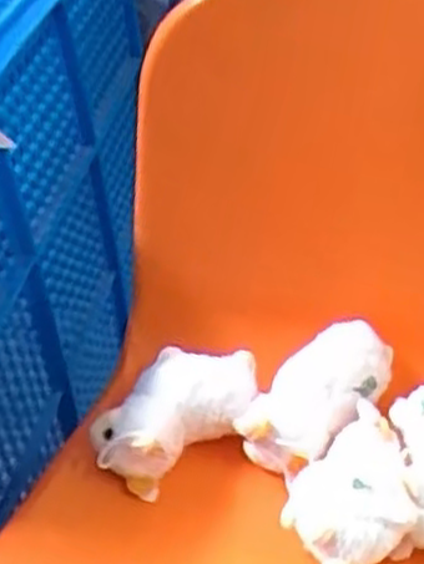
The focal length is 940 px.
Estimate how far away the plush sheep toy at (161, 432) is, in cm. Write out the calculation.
Edge pixels: (252, 354), (126, 487)
Actual size ≈ 13.2 cm
Size in the image = √((252 − 126)² + (487 − 354)²) = 183 px
Distance from the camera = focal length × actual size ÷ size in the image = 940 × 13.2 ÷ 183 = 67.8 cm
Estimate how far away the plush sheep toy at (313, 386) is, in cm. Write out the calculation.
Edge pixels: (250, 460), (378, 334)
Actual size ≈ 12.6 cm
Size in the image = √((378 − 250)² + (460 − 334)²) = 180 px
Distance from the camera = focal length × actual size ÷ size in the image = 940 × 12.6 ÷ 180 = 65.8 cm
